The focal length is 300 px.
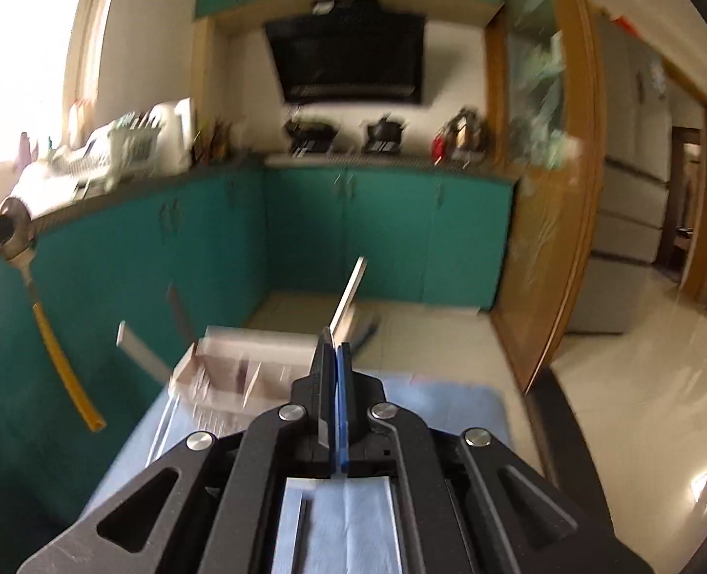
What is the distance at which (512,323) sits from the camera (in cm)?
130.8

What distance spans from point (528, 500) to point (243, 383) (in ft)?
0.990

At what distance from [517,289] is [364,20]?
1.584 meters

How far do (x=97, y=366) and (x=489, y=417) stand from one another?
2.810 feet

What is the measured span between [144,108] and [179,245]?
89.5 cm

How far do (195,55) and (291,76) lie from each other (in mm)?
641

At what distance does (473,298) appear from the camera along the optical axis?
1575mm

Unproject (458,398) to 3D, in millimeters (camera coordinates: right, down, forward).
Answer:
(161, 171, 419)

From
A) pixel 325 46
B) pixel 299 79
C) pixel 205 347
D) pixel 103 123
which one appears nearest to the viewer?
pixel 205 347

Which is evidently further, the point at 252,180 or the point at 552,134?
the point at 252,180

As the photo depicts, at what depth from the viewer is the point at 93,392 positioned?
1.666 ft

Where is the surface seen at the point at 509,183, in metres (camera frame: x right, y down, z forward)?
(0.778, -0.505, 1.283)

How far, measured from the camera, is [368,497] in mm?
287

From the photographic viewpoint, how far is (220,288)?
3.774ft

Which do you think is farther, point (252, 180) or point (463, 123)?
point (463, 123)

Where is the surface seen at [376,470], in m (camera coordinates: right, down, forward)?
(0.007, 0.049, 0.069)

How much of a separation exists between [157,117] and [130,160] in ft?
0.595

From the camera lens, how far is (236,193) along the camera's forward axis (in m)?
1.183

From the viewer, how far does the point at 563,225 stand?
2.874ft

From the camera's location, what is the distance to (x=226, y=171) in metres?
1.074

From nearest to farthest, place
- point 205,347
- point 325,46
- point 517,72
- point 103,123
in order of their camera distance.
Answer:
1. point 205,347
2. point 103,123
3. point 517,72
4. point 325,46

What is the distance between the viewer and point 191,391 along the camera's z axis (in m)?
0.254

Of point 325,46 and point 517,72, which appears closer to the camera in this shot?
point 517,72
